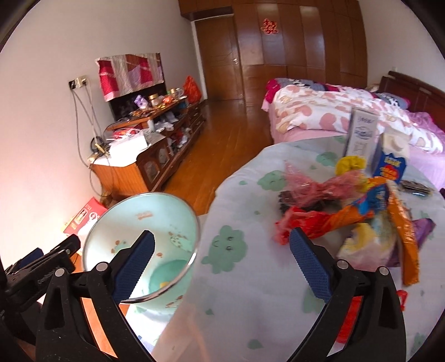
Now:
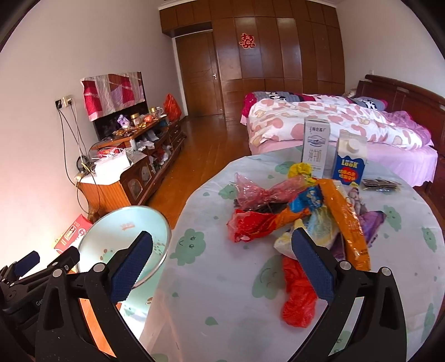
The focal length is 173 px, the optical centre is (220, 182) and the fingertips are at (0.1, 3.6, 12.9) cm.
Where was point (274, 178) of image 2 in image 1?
[317, 169]
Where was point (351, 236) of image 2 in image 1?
[408, 244]
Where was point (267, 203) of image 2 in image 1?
[320, 199]
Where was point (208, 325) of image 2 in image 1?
[251, 349]
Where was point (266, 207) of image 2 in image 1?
[318, 204]
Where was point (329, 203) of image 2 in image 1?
[389, 205]
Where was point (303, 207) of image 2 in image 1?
[368, 210]
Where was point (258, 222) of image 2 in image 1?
[314, 223]
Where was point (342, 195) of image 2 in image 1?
[398, 198]
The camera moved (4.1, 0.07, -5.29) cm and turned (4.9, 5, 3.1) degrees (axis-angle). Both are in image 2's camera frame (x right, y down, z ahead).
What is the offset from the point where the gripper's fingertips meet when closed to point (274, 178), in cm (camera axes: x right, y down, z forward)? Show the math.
Match in image 1: (317, 169)
Lens distortion: too large to triangulate
Depth by eye ≈ 36.4 cm
Right of the camera ≈ 11.9 cm
Down from the camera ≈ -1.0 cm
Offset = (right, down, depth) - fingertips = (11.9, -1.0, 36.4) - (0.1, 3.6, 12.9) = (11.8, -4.6, 23.5) cm
Between the fingers? no
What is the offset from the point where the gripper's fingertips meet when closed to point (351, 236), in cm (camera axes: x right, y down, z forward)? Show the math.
Match in image 1: (408, 244)
Lens distortion: too large to triangulate
Depth by eye ≈ 14.8 cm
Right of the camera ≈ 15.1 cm
Down from the camera ≈ 6.1 cm
Offset = (right, down, depth) - fingertips = (15.1, 6.1, 14.8) - (0.1, 3.6, 12.9) = (15.0, 2.5, 1.9) cm
Between the fingers? no
